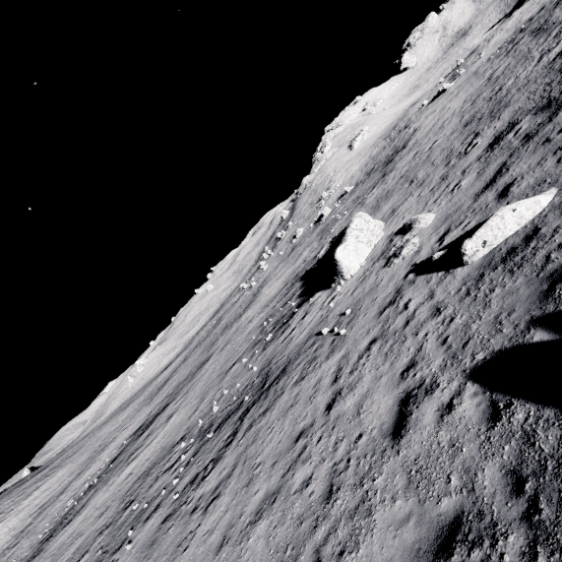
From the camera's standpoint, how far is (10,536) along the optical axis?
3883cm

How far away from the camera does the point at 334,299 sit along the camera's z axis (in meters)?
17.9

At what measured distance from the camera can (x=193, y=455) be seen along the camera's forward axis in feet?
52.4

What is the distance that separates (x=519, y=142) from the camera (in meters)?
14.6

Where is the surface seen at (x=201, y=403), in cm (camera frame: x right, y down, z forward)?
(-586, 908, 2321)

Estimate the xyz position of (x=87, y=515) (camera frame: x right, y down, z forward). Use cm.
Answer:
(-1410, 1713, 2288)

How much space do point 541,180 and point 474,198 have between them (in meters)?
3.30

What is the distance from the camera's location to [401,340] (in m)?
9.68

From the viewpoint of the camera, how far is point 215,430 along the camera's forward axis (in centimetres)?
1635

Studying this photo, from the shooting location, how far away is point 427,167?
25925 millimetres

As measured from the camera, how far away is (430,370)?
768 centimetres

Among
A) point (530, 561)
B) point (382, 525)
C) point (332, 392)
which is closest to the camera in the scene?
point (530, 561)

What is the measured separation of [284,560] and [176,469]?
1163 centimetres

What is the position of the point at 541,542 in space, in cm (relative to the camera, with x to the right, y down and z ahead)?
(330, 331, 370)

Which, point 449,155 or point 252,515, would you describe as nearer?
point 252,515

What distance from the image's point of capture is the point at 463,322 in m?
8.10

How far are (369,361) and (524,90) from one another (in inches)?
896

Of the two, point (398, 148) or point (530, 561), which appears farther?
point (398, 148)

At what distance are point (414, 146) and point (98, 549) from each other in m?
44.9

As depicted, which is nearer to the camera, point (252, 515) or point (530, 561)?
point (530, 561)

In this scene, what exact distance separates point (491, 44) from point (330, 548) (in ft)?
253

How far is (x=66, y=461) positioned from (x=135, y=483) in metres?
51.7

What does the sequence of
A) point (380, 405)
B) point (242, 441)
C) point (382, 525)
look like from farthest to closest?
point (242, 441) > point (380, 405) > point (382, 525)
